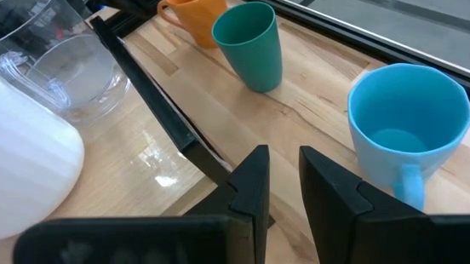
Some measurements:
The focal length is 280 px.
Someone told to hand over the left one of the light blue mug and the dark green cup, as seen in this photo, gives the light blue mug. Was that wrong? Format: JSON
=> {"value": "yes"}
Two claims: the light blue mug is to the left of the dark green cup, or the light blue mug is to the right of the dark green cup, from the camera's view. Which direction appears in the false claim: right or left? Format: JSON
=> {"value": "left"}
